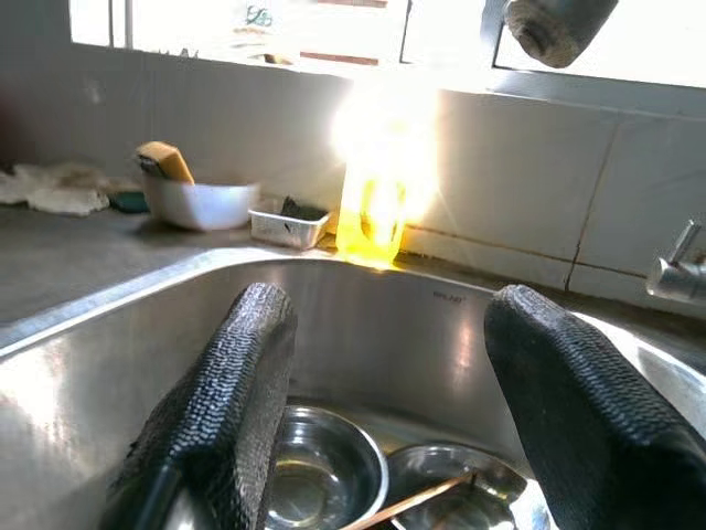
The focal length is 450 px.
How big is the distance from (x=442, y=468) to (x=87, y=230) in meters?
0.44

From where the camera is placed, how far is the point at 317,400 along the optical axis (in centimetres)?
50.6

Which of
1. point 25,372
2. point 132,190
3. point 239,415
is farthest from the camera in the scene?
point 132,190

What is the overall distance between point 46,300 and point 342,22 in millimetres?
777

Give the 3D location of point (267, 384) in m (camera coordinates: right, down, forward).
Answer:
(-0.015, 0.020, 0.074)

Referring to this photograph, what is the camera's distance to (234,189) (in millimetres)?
495

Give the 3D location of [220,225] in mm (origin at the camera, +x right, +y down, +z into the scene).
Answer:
(-155, -39, 510)

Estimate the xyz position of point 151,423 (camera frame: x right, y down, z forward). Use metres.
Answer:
(-0.028, 0.022, 0.060)

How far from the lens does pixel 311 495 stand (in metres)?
0.42

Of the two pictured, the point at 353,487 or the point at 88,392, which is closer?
the point at 88,392

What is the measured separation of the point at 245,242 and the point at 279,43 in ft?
1.71

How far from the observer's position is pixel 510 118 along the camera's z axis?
1.556 ft

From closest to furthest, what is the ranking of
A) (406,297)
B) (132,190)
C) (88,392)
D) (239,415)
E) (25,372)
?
(239,415) → (25,372) → (88,392) → (406,297) → (132,190)

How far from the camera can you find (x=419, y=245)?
539 mm

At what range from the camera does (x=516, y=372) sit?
0.09 metres

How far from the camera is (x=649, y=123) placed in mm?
436

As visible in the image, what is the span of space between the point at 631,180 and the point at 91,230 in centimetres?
55.7

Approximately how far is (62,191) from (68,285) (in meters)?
0.31

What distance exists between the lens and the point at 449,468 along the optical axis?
0.46 meters

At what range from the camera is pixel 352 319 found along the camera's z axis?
1.643 feet

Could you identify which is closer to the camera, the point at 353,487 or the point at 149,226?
the point at 353,487

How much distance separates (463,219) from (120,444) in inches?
15.63
